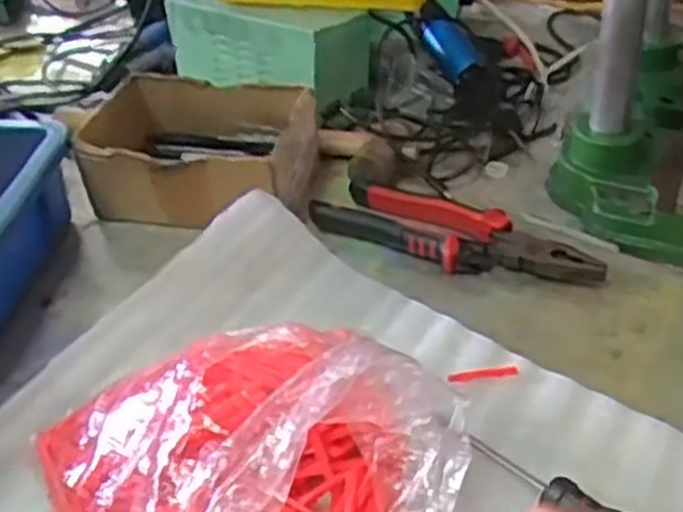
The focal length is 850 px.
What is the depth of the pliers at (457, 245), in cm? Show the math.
Edge pixels: (352, 193), (605, 281)
True size across the line of sight ≈ 19.9 cm
Size in the image = √((605 − 352)² + (281 − 193)²) = 268 px
Depth = focal length × true size / size in the image = 850 × 19.9 / 268 = 63.1 cm
